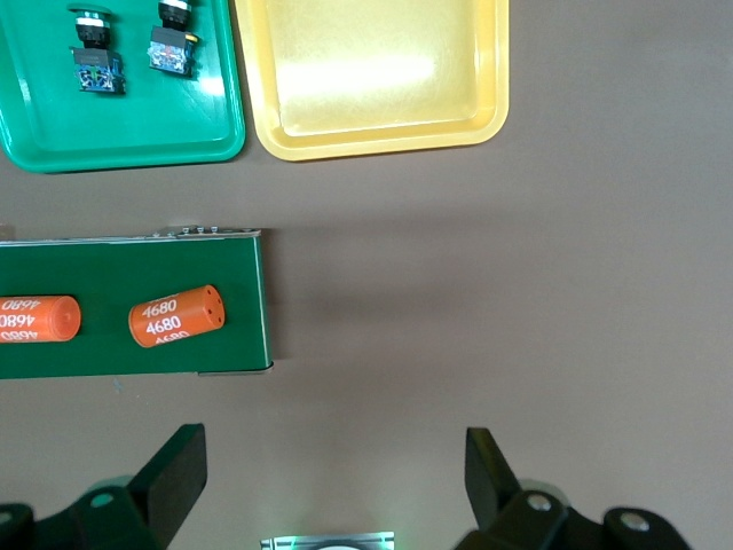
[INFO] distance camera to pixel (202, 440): 0.147 m
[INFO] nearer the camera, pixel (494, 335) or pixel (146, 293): pixel (146, 293)
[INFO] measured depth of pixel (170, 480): 0.122 m
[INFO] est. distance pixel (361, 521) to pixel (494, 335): 0.343 m
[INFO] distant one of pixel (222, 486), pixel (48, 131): pixel (222, 486)
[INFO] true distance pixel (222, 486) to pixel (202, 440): 0.552 m
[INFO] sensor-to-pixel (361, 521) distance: 0.647 m
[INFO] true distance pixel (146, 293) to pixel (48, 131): 0.209 m
